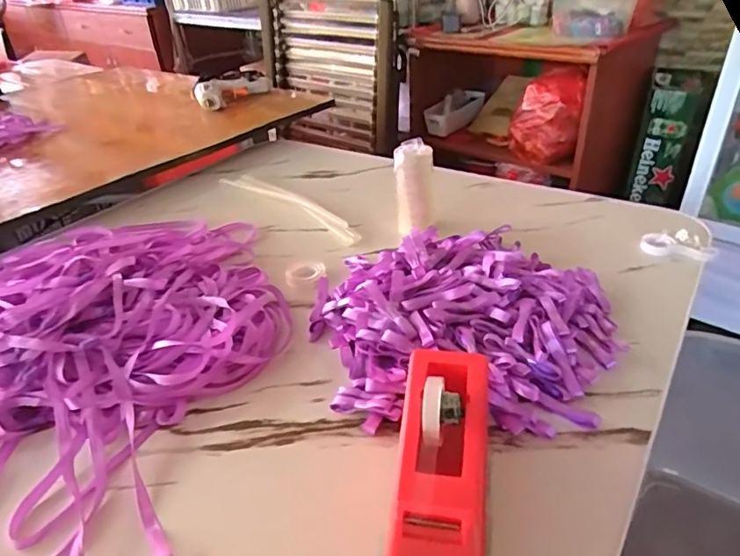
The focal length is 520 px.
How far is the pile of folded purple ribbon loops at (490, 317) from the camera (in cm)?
50.8
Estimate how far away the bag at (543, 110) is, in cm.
152.5
